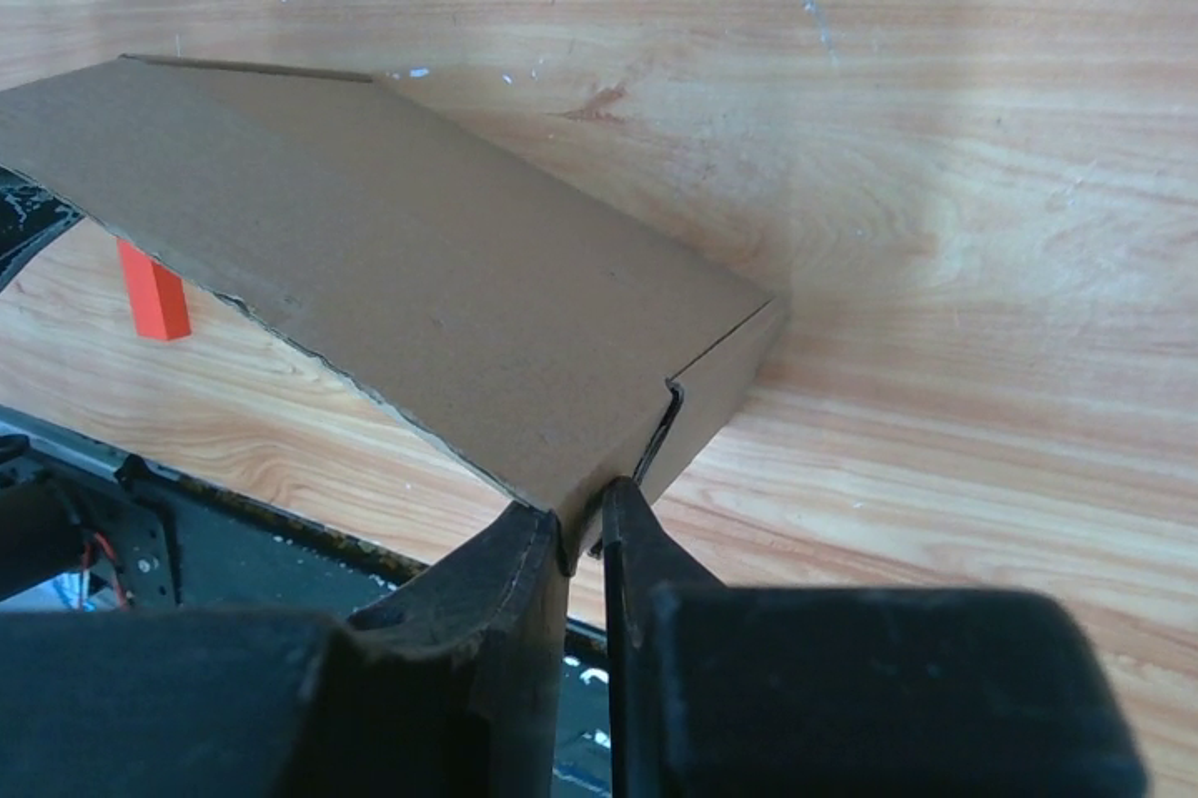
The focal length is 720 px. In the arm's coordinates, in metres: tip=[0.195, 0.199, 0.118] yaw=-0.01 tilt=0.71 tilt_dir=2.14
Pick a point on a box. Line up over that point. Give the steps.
Box: pixel (521, 320)
Spot straight below the gripper: (732, 366)
Error right in the image ≈ -0.017 m
Error up in the image ≈ 0.032 m
Image right, in the arm's axes = (cos(yaw), sin(yaw)) = (cos(-0.01), sin(-0.01)) = (1.000, -0.010)
Image up, in the arm's axes = (-sin(yaw), cos(yaw)) = (0.010, 1.000)
Move = error right · image right + error up · image up = -0.017 · (1.000, -0.010) + 0.032 · (0.010, 1.000) = (-0.017, 0.032) m
Target = tip + move = (0.195, 0.199) + (-0.017, 0.032) = (0.178, 0.231) m
Length of the move = √((-0.017)² + 0.032²) = 0.036 m
Lined up already (within 0.02 m)? 0.036 ≥ 0.02, so no
